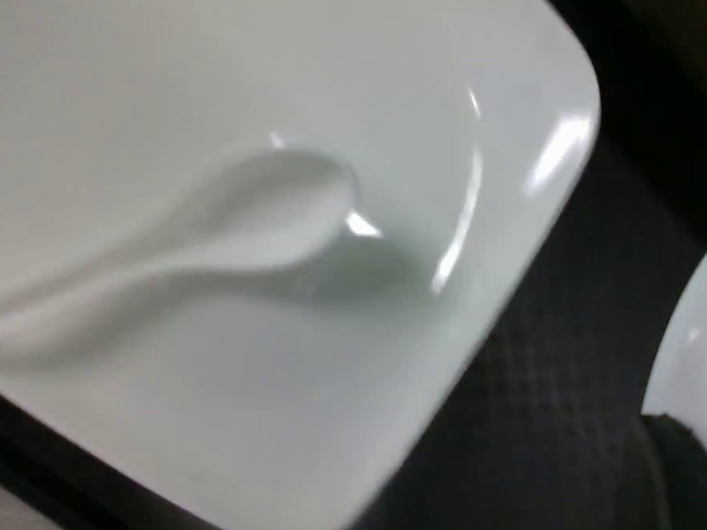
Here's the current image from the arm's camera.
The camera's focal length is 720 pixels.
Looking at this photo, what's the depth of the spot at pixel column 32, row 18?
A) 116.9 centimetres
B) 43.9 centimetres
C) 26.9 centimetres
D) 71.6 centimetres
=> C)
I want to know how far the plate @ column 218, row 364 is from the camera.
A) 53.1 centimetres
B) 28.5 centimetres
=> B)
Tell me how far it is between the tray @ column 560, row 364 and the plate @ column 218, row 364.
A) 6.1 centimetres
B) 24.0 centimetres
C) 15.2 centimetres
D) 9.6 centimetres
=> C)
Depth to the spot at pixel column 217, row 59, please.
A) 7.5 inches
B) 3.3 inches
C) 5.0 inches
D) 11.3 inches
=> D)
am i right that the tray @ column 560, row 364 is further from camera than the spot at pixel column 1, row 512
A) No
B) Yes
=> B)
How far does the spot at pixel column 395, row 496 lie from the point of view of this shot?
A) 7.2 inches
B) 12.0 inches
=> B)
